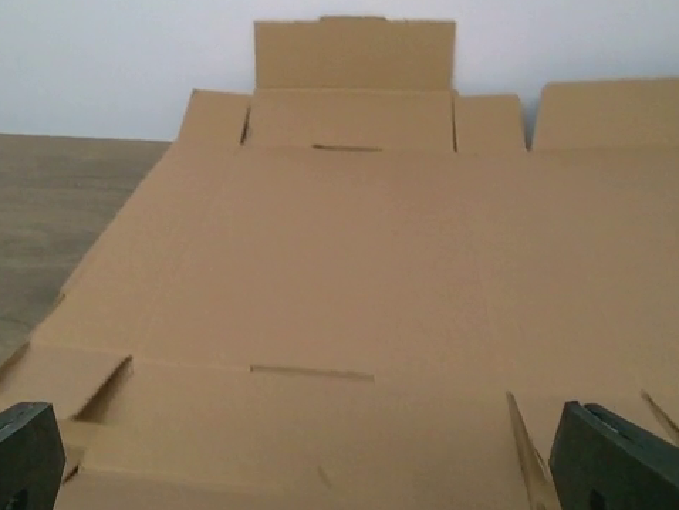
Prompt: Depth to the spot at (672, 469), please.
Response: 0.07 meters.

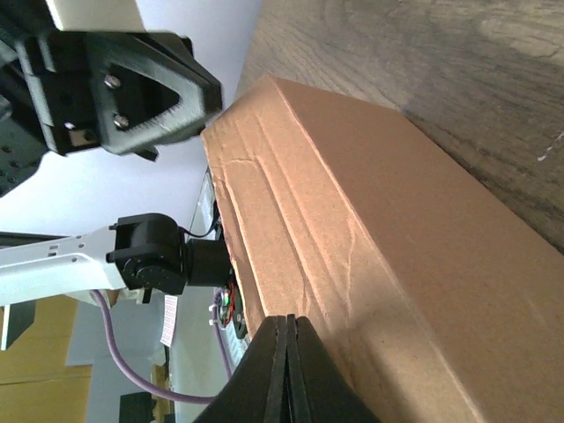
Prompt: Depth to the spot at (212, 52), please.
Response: 0.59 meters.

